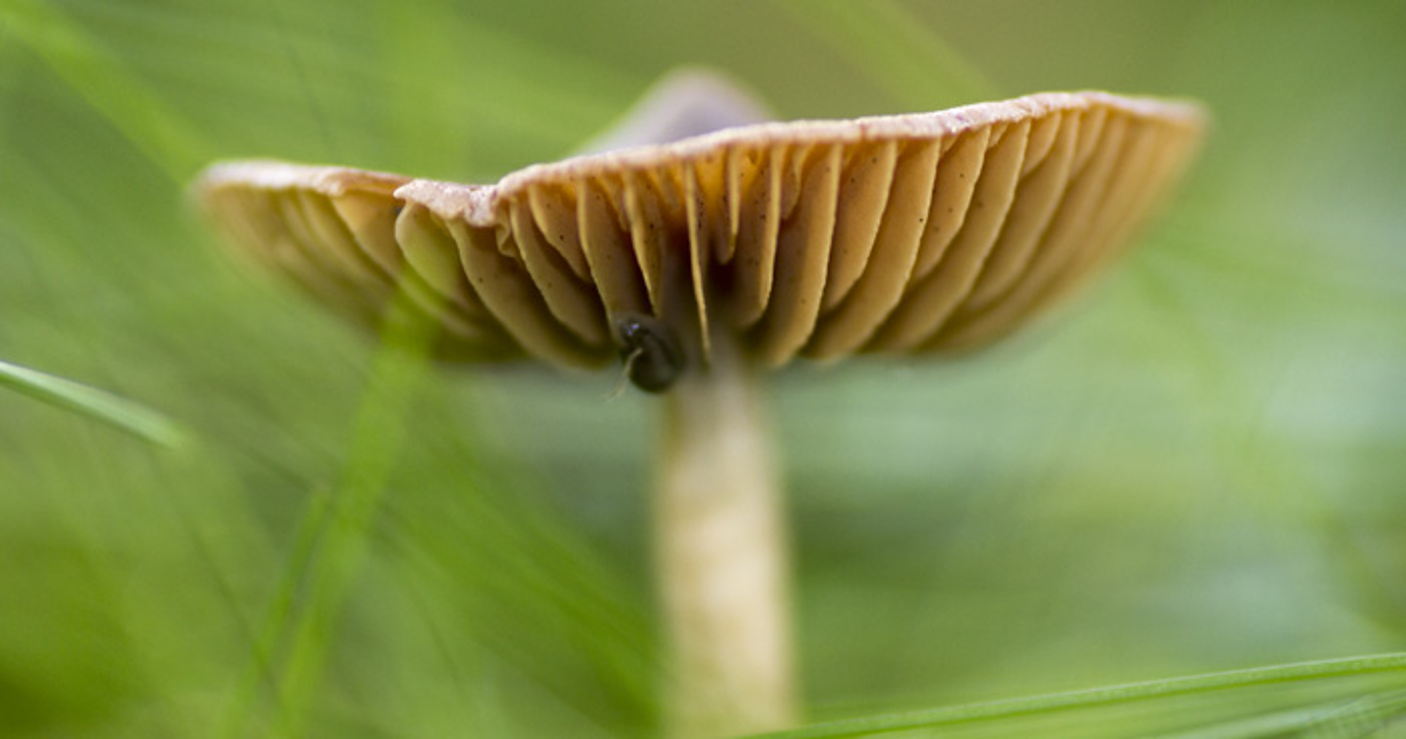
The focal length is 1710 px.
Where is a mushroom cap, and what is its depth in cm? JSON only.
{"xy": [736, 229], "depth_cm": 6.8}
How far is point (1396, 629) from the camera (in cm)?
8.4
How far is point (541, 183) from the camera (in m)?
0.064
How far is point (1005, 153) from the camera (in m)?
0.067
